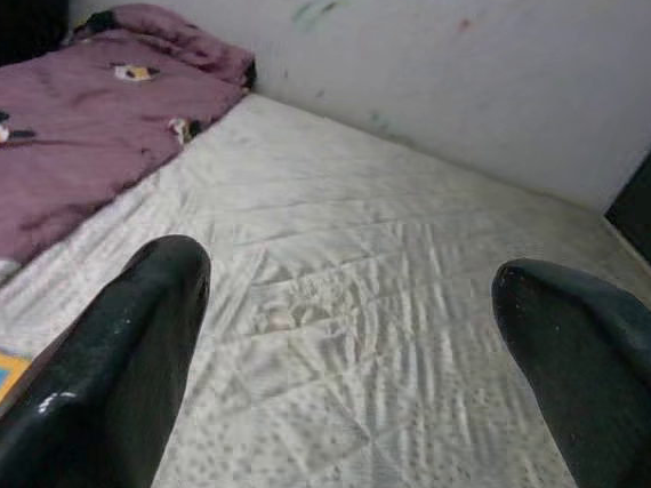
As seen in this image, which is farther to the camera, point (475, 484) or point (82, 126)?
point (82, 126)

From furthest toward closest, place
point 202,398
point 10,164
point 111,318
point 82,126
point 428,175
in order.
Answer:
point 428,175 → point 82,126 → point 10,164 → point 202,398 → point 111,318

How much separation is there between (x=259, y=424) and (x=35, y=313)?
0.283 metres

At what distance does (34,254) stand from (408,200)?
0.788 metres

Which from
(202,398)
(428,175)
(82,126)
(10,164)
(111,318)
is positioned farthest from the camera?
(428,175)

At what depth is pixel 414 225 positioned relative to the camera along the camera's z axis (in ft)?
3.338

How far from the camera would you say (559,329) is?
0.259 ft

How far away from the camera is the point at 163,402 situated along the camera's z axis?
7.9cm

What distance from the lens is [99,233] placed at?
67.3 centimetres

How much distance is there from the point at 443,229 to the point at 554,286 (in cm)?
99.6

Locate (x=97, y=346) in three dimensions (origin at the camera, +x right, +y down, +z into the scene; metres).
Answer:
(-0.030, 0.014, 0.061)

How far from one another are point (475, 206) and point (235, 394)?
91.3 centimetres

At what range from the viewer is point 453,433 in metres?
0.571

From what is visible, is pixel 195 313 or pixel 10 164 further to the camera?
pixel 10 164

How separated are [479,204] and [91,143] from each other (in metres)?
0.940

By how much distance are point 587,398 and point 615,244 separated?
1.504m

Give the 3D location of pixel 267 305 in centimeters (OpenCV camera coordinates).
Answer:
(-8.1, 8.7, 65.8)

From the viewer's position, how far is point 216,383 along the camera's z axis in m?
0.526

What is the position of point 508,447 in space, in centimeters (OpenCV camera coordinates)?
(23.0, 25.5, 58.2)

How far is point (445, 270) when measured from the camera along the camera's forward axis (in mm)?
899

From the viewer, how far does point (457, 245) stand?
3.303 ft

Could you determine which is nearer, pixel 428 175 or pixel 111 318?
pixel 111 318

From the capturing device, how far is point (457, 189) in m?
1.299
